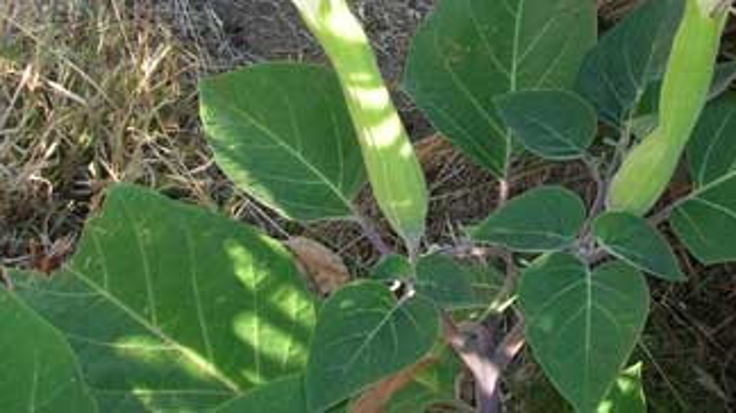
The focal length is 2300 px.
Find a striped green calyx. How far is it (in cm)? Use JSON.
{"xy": [671, 112], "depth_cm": 73.2}
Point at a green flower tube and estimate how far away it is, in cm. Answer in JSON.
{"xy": [373, 121], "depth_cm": 76.0}
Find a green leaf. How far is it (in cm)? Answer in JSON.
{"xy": [503, 39], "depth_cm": 82.8}
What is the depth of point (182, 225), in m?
0.785
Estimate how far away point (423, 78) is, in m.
0.819
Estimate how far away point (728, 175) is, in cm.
79.8
